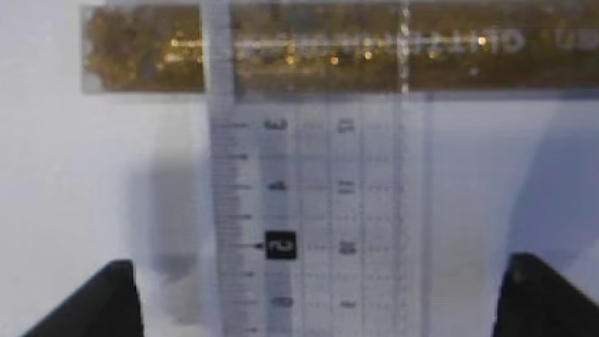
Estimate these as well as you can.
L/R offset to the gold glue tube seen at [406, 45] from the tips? 0.014 meters right
